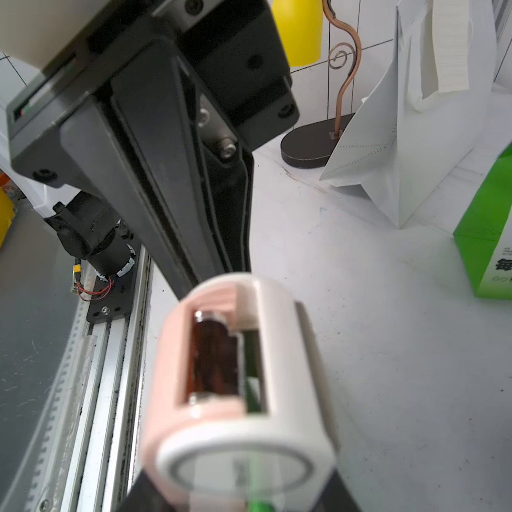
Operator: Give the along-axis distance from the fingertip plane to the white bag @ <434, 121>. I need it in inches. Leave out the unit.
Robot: 13.0
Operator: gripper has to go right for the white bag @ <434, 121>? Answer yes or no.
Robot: Yes
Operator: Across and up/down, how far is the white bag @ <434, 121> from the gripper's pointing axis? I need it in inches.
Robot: right 9.6 and up 2.7
